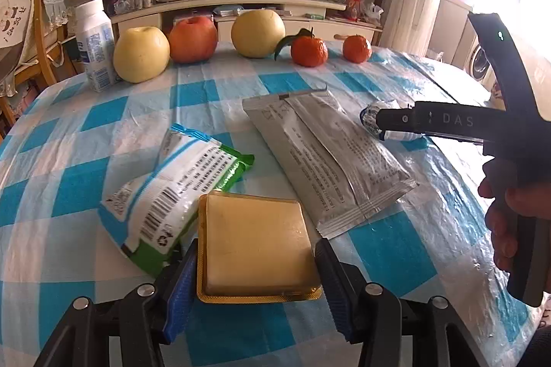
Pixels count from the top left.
Q1. The yellow packet at (254, 246) — how wide is it in reality in centimeters? Round it. Spell it out.
A1. six centimetres

Q2. Measure how far the yellow packet at (254, 246) and the red apple at (192, 38) are from each other. In centimeters, please. Round it. Spell it out.
A2. twenty-nine centimetres

Q3. What's the depth of the white bottle at (94, 28) in this frame in centimeters? Round it. Spell it out.
A3. nineteen centimetres

